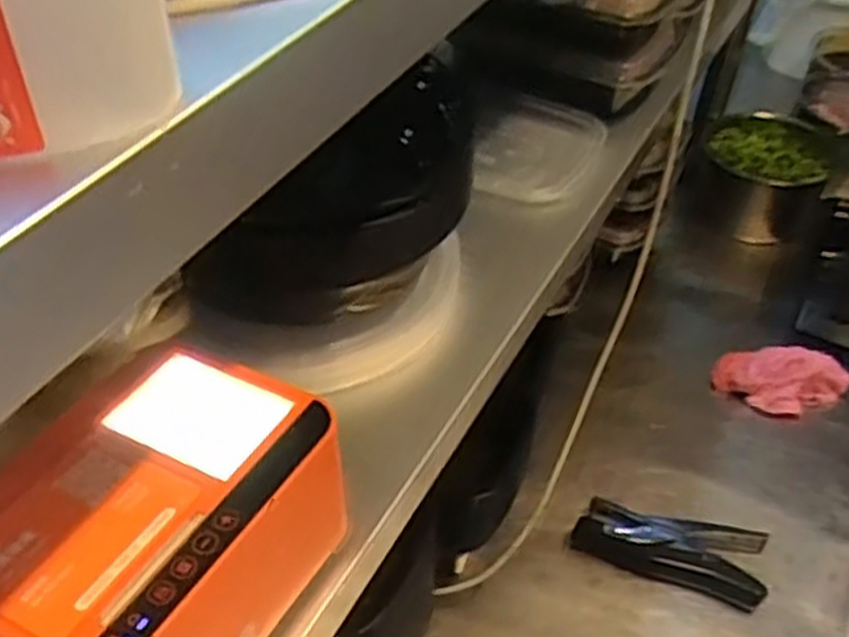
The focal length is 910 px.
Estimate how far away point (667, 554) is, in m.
0.81
